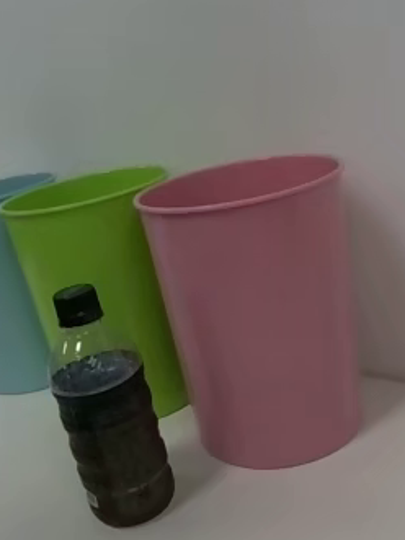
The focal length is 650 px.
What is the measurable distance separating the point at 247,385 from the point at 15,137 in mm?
494

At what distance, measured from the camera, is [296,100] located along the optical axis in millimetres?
561

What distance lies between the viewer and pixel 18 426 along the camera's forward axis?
2.157 ft

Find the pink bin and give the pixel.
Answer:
(260, 307)

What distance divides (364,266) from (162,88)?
26.1 cm

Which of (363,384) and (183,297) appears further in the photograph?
(363,384)

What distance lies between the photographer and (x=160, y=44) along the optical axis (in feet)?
2.067

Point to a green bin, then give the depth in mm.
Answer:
[106, 276], 562 mm

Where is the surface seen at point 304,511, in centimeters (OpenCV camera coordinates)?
(7.4, 17.6, 45.0)

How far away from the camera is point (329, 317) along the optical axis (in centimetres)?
47.7

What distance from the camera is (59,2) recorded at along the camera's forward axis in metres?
0.688

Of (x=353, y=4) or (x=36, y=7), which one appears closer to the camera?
(x=353, y=4)

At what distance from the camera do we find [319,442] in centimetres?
50.0

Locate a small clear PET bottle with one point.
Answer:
[111, 428]

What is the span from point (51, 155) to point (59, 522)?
1.477 feet

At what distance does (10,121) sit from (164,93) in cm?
25.6

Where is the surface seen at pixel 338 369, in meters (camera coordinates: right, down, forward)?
(0.107, 0.078, 0.496)

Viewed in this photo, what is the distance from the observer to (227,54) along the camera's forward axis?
588 millimetres

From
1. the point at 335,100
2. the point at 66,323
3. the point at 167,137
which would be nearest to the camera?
the point at 66,323

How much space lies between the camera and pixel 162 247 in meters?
0.477
